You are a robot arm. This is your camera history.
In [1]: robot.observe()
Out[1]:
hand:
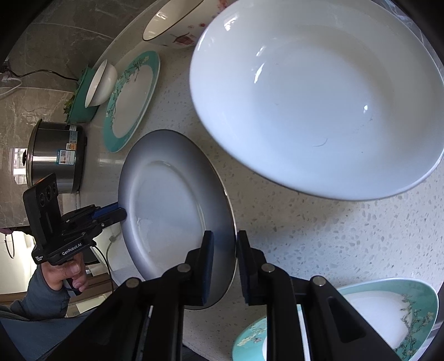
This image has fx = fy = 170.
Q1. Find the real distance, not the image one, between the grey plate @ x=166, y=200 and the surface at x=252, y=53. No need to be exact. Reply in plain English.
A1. That's roughly 15 cm.

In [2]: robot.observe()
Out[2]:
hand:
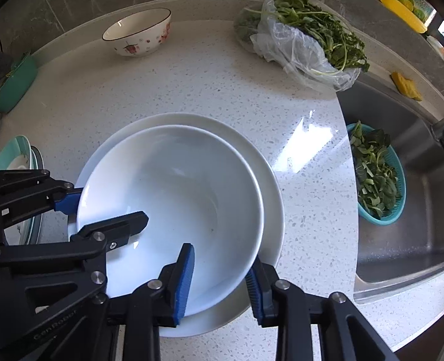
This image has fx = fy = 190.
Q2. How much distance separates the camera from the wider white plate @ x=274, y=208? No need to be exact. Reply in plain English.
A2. Estimated at 12 cm.

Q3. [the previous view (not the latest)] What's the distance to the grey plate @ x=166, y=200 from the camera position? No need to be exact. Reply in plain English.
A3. Approximately 16 cm.

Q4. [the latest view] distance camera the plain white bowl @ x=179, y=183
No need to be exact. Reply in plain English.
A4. Its depth is about 16 cm.

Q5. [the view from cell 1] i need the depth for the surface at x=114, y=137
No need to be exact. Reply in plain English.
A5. It's about 24 cm away.

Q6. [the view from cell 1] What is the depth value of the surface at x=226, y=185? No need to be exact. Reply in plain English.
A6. 13 cm or so.

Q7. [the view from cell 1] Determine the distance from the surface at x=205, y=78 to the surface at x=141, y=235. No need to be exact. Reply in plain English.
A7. Best guess: 18 cm.

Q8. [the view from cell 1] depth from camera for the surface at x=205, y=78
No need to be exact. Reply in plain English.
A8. The depth is 8 cm.

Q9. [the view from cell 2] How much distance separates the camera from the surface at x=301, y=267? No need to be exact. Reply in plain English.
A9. The camera is 15 cm from the surface at x=301, y=267.

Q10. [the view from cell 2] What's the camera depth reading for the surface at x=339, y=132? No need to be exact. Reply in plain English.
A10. 20 cm or so.

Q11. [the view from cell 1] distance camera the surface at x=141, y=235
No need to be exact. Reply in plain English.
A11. Close to 19 cm.

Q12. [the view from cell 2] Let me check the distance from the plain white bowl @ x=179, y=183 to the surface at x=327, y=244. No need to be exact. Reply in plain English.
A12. Roughly 15 cm in a straight line.

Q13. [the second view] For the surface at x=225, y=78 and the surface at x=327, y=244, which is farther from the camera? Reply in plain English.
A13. The more distant is the surface at x=225, y=78.

